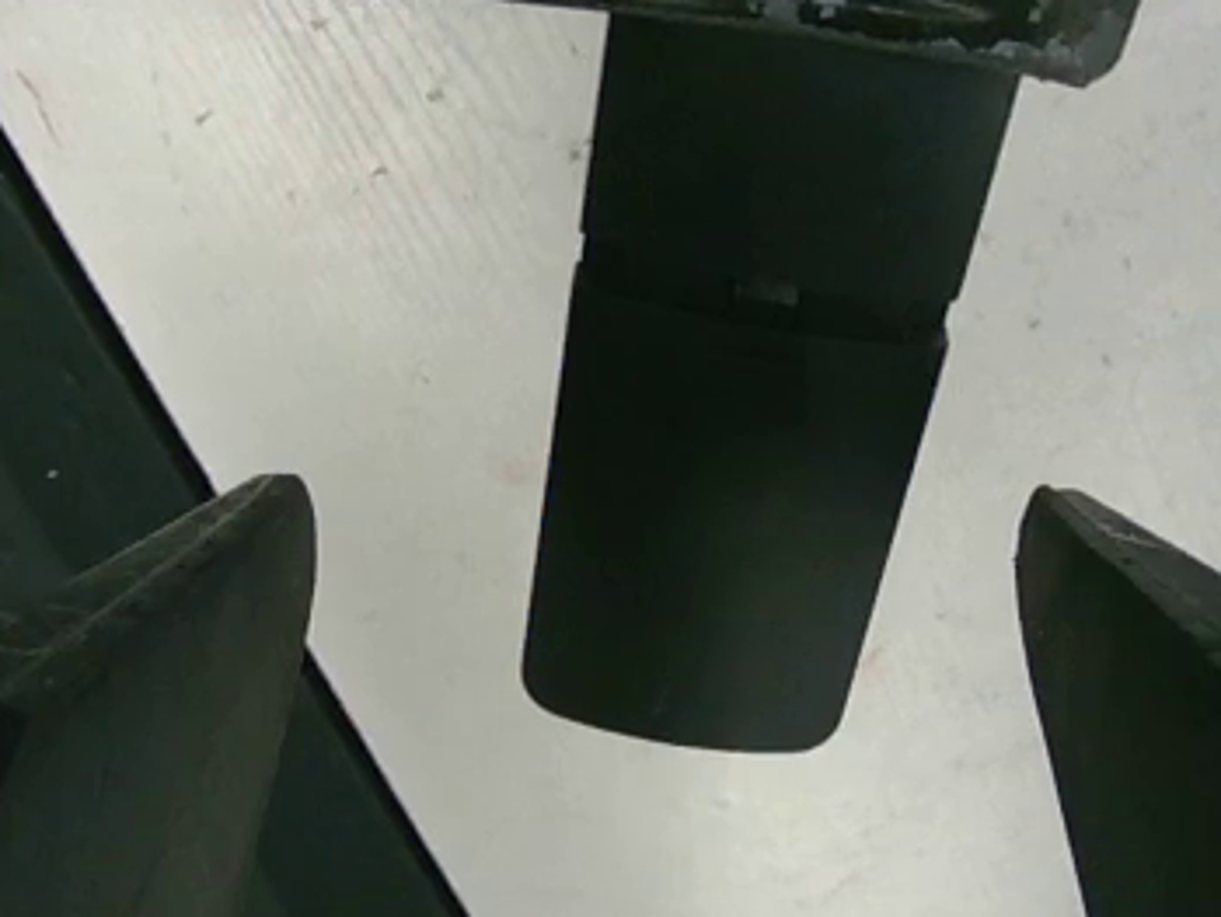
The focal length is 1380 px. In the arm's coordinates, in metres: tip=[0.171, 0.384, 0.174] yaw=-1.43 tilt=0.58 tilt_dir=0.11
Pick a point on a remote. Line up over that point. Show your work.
Remote: at (748, 448)
Spot straight below the gripper: (659, 509)
Error right in the image ≈ 0.009 m
Error up in the image ≈ 0.011 m
Image right, in the arm's axes = (cos(yaw), sin(yaw)) = (cos(-1.43), sin(-1.43)) = (0.140, -0.990)
Image up, in the arm's axes = (-sin(yaw), cos(yaw)) = (0.990, 0.140)
Move = error right × image right + error up × image up = 0.009 × (0.140, -0.990) + 0.011 × (0.990, 0.140) = (0.012, -0.007) m
Goal = tip + move = (0.171, 0.384) + (0.012, -0.007) = (0.183, 0.377) m
Distance to move = √(0.012² + (-0.007)²) = 0.014 m
Lined up before moving (within 0.02 m)? 0.014 < 0.02, so yes
